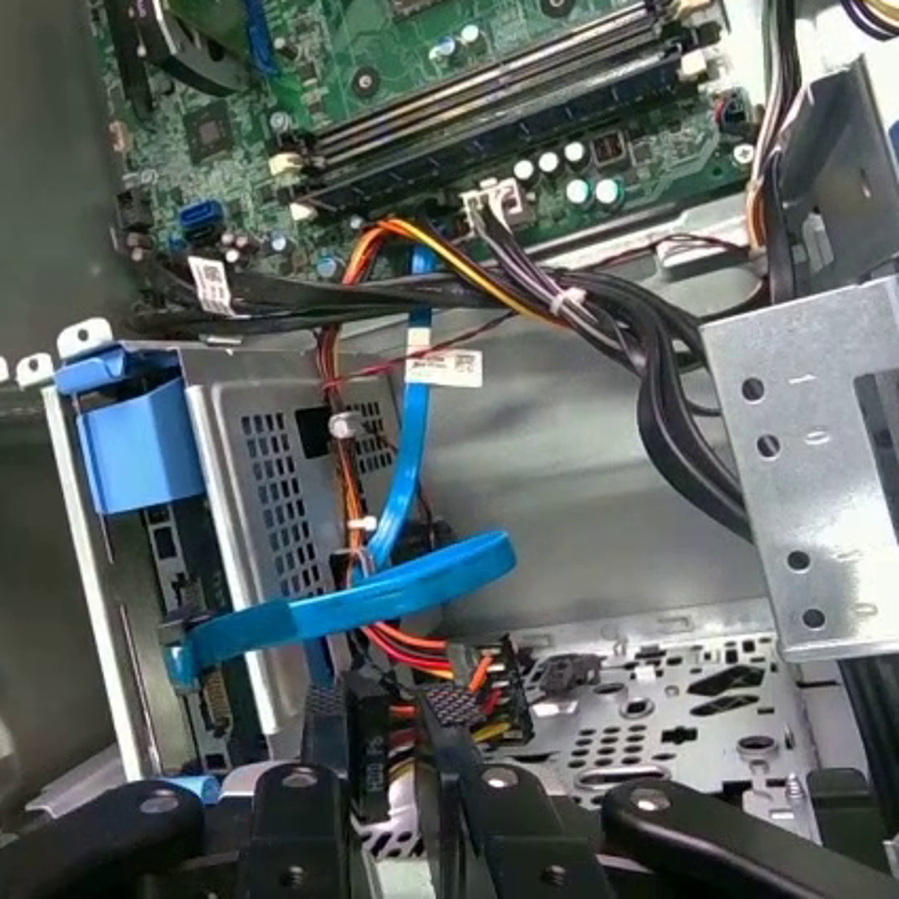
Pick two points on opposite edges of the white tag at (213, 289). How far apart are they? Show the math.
Physical span ≈ 2.0 cm
Opposite edges: (204, 259), (221, 314)
Span in the image = sqrt((221 - 204)^2 + (314 - 259)^2) = 58 px
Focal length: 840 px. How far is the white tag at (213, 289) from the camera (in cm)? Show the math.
Distance from the camera = focal length * physical span / span in the image = 840 * 2.0 / 58 = 29.0 cm
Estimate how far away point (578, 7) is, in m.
0.292
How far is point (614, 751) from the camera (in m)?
0.225
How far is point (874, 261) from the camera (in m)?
0.168
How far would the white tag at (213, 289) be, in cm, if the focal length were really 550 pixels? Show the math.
Distance from the camera = focal length * physical span / span in the image = 550 * 2.0 / 58 = 19.0 cm
